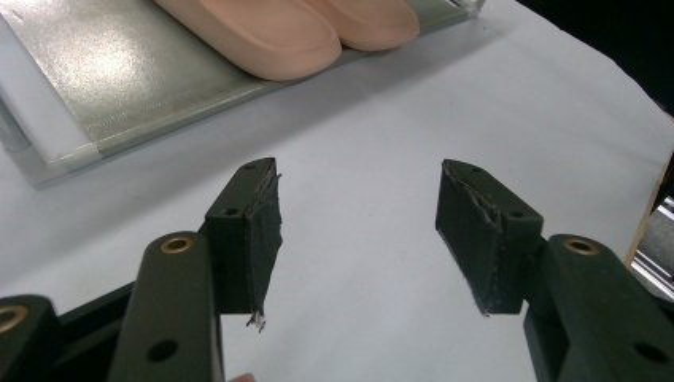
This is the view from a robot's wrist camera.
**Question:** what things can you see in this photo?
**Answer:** there's a pair of pinkish slippers, a shiny greyish tray or rack with a clear edge, a white surface and two black gripper jaws.

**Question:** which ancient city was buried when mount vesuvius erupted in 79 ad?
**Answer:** pompeii

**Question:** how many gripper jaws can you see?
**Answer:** there are two gripper jaws.

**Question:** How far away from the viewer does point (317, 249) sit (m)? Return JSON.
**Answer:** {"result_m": 0.200}

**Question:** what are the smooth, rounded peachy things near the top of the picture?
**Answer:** they look like a pair of slip-on shoes or slippers.

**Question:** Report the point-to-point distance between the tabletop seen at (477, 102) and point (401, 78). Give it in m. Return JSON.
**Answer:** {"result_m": 0.079}

